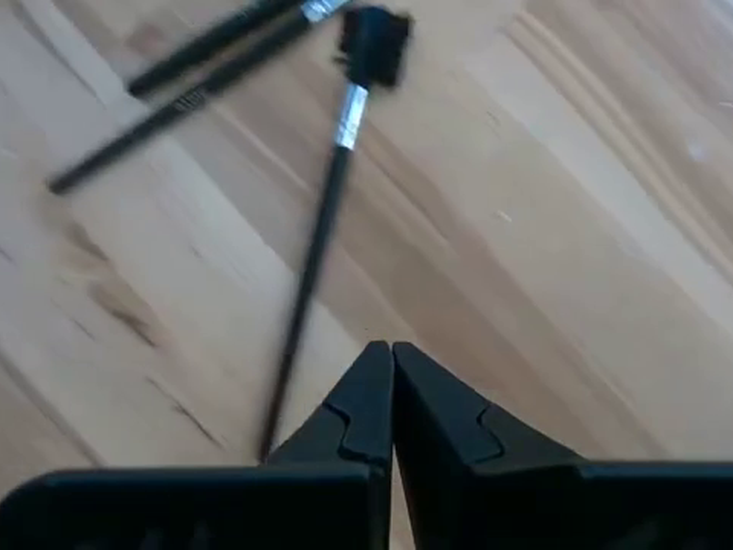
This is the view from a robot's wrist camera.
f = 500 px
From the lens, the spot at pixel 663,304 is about 15.8 cm away.
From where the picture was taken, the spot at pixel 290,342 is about 16.0 cm away.
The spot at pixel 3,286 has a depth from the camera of 16.5 cm.
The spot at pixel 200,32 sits 16.9 cm from the camera.
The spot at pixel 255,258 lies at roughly 16.3 cm from the camera.
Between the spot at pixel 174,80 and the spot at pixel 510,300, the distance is 13.5 cm.
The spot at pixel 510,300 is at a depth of 16.0 cm.
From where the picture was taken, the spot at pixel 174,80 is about 16.8 cm away.
